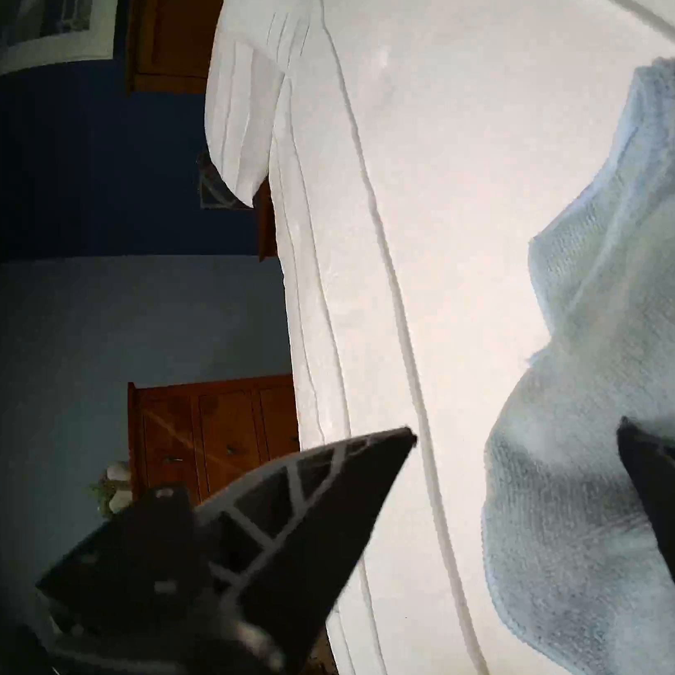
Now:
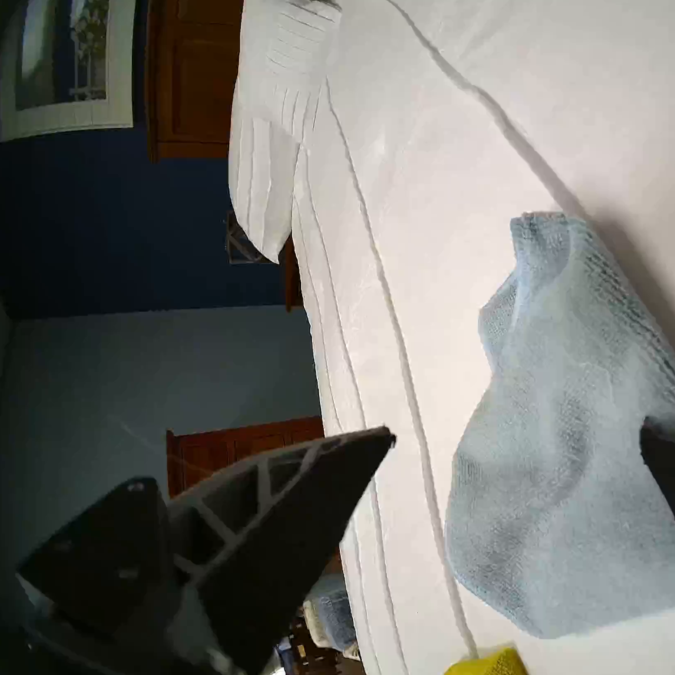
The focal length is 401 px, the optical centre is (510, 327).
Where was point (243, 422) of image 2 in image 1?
[208, 376]
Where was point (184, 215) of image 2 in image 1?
[156, 154]
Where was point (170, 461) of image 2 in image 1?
[131, 414]
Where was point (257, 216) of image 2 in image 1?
[232, 152]
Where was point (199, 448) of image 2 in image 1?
[161, 402]
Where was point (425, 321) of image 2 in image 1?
[434, 262]
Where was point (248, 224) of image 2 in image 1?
[222, 161]
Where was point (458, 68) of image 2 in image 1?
out of view
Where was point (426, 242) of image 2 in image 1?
[441, 159]
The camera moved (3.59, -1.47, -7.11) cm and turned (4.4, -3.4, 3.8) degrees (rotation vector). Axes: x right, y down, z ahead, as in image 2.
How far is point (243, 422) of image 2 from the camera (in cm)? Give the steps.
Same point in image 1: (208, 376)
Lens distortion: too large to triangulate
Depth by eye ≈ 194.5 cm
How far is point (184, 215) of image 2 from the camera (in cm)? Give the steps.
Same point in image 1: (156, 154)
Lens distortion: too large to triangulate
Depth by eye ≈ 173.4 cm
